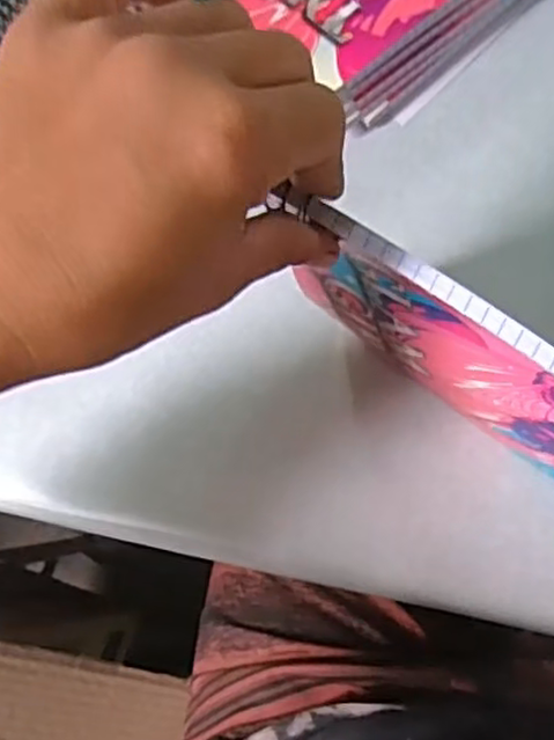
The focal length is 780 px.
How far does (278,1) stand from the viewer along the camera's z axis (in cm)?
39.7

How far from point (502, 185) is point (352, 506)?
17.9 centimetres

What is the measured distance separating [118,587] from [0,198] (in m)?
1.079

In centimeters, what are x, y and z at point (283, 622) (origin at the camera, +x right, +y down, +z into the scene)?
(0.6, 16.7, 50.0)

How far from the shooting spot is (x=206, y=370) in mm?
401

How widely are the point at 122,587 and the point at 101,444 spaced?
0.855 m

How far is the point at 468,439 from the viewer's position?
1.193 feet

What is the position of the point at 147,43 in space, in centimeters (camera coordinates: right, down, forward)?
(-2.8, -7.3, 19.2)

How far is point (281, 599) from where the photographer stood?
0.513 metres

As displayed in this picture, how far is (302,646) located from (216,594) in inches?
3.41

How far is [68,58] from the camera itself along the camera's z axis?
0.649 feet

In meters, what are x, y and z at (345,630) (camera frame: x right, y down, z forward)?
(0.046, 0.170, 0.490)

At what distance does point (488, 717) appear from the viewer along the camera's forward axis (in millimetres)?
396

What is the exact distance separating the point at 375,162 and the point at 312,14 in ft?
0.240

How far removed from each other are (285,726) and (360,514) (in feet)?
0.511

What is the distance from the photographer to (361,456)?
0.373 m

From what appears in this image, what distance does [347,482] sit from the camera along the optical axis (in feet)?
1.216

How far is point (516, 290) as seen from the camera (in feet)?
1.270
